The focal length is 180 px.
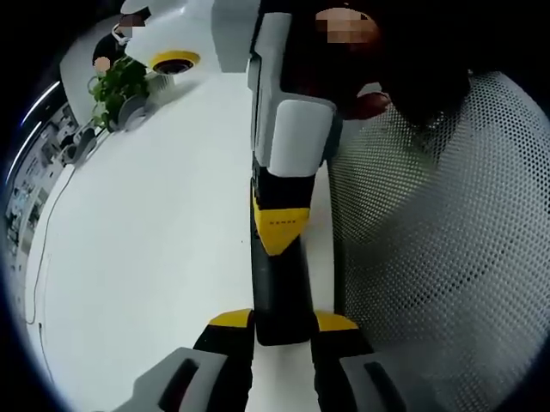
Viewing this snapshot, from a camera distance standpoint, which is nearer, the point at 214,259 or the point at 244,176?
the point at 214,259

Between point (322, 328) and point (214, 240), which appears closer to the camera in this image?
point (322, 328)

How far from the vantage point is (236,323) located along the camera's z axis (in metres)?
0.080

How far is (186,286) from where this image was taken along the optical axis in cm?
13.1

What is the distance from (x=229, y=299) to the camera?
128 millimetres

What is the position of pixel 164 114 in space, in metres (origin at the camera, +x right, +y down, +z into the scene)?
(-0.293, -0.261, 0.316)

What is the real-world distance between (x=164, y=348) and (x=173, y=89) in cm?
61.8

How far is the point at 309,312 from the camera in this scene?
4.72 inches

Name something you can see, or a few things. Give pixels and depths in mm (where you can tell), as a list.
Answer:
- white table (145, 239): 152 mm
- thin cable (41, 258)
- potted plant (120, 86)
- long black remote (280, 287): 123 mm

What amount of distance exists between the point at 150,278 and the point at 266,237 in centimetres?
12.7

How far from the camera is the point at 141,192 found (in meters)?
0.185

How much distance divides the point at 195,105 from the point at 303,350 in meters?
0.471

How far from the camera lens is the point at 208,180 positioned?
189 millimetres

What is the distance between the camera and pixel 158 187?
0.618 feet

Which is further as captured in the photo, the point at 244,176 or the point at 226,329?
the point at 244,176

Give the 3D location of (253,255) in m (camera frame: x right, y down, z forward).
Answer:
(-0.023, 0.026, 0.135)

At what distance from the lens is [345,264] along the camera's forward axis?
5.72 inches

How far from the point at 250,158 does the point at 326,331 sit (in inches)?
7.59
